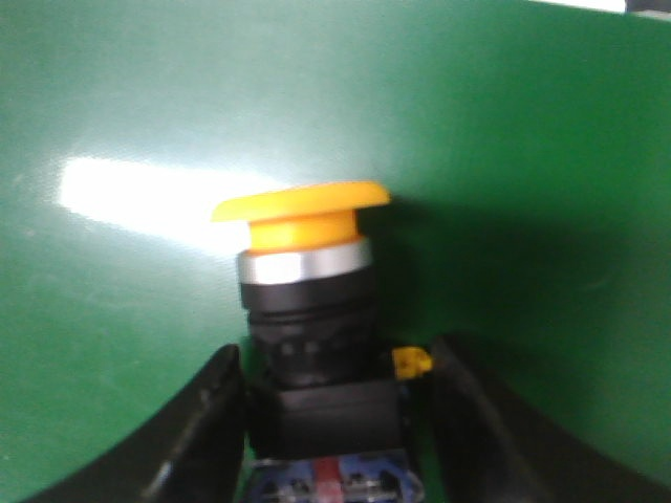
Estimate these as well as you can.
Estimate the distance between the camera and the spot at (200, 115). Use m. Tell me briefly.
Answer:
Depth: 0.136m.
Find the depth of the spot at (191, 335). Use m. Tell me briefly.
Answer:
I'd say 0.137m.
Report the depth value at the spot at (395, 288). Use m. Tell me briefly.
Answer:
It's roughly 0.134m from the lens.
